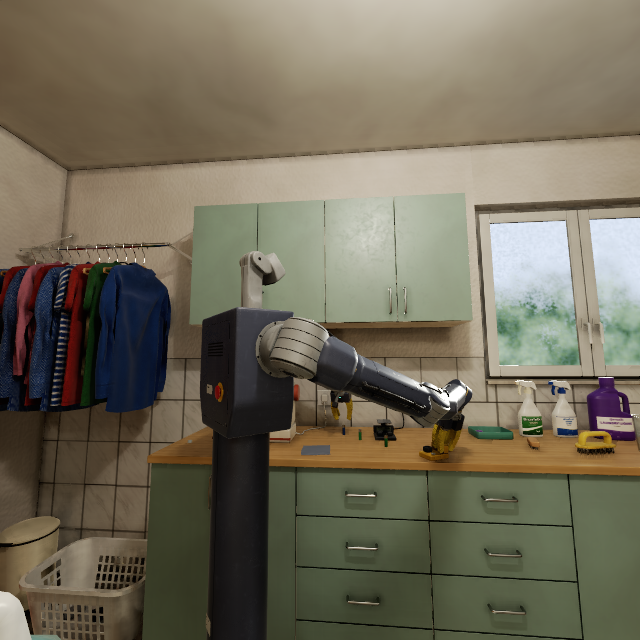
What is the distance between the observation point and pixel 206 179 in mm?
2073

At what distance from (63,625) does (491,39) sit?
120.72 inches

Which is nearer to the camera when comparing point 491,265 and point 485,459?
point 485,459

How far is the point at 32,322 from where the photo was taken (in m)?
1.554

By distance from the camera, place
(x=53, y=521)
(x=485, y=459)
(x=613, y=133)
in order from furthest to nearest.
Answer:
(x=613, y=133) > (x=53, y=521) > (x=485, y=459)

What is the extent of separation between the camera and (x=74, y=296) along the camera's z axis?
1.498 metres

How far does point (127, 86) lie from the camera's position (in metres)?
1.504

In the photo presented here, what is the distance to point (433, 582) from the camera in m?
1.154

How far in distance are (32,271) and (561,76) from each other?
2654 mm

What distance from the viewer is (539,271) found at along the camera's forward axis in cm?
187.0

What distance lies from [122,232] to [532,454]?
2.552m

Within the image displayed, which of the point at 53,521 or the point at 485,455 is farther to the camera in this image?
the point at 53,521

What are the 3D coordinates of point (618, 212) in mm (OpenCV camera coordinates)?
(1742, -627, 1854)

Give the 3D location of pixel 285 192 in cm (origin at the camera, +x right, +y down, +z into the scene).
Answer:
(-21.9, -80.8, 201.2)

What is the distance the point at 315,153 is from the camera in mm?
2006

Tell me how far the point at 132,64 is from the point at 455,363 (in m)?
2.131

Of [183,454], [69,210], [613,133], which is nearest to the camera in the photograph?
[183,454]

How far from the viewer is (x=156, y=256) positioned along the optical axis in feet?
6.701

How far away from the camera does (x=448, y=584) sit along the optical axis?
3.771ft

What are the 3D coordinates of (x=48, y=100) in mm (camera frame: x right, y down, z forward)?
(-1353, -1094, 1583)

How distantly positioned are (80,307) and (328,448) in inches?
52.98

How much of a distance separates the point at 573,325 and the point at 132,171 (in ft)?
9.556

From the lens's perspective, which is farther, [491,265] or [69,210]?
[69,210]
